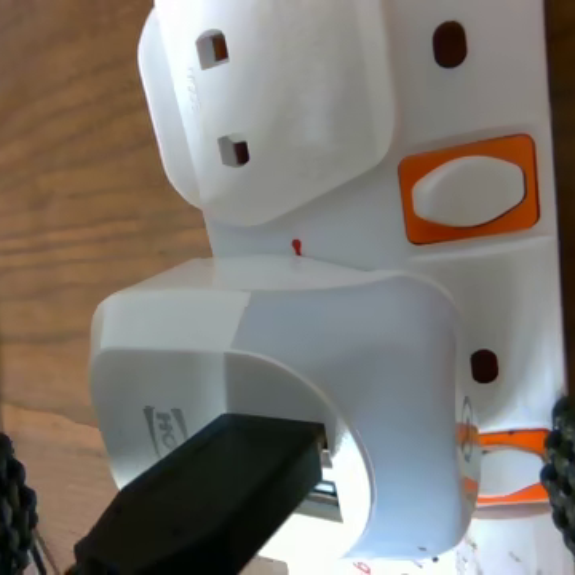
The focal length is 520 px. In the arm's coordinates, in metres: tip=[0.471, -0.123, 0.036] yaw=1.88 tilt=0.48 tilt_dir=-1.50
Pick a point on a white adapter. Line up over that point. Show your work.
White adapter: pixel (273, 398)
Going straight down, the gripper lands at: (351, 368)
Offset right in the picture ≈ 0.008 m (measured in the arm's xy plane; from this camera angle, the point appears left of the landing spot)
Offset up in the picture ≈ 0.025 m (measured in the arm's xy plane; from this camera angle, the point appears below the landing spot)
Picture right, in the arm's axes = (cos(yaw), sin(yaw)) = (cos(1.88), sin(1.88)) = (-0.304, 0.953)
Picture up, in the arm's axes = (-sin(yaw), cos(yaw)) = (-0.953, -0.304)
Move = offset right × picture right + offset up × picture up = 0.008 × (-0.304, 0.953) + 0.025 × (-0.953, -0.304) = (-0.026, 0.000) m
Target = tip + move = (0.471, -0.123) + (-0.026, 0.000) = (0.445, -0.123) m
Length of the move = √((-0.026)² + 0.000²) = 0.026 m
Lined up before moving (within 0.02 m)? 0.026 ≥ 0.02, so no
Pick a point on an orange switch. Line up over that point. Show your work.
Orange switch: pixel (510, 463)
Going straight down, the gripper lands at: (351, 368)
Offset right in the picture ≈ 0.040 m
Offset up in the picture ≈ 0.000 m
Picture right, in the arm's axes = (cos(yaw), sin(yaw)) = (cos(1.88), sin(1.88)) = (-0.304, 0.953)
Picture up, in the arm's axes = (-sin(yaw), cos(yaw)) = (-0.953, -0.304)
Move = offset right × picture right + offset up × picture up = 0.040 × (-0.304, 0.953) + 0.000 × (-0.953, -0.304) = (-0.012, 0.038) m
Target = tip + move = (0.471, -0.123) + (-0.012, 0.038) = (0.459, -0.085) m
Length of the move = √((-0.012)² + 0.038²) = 0.040 m
Lined up before moving (within 0.02 m)? 0.040 ≥ 0.02, so no
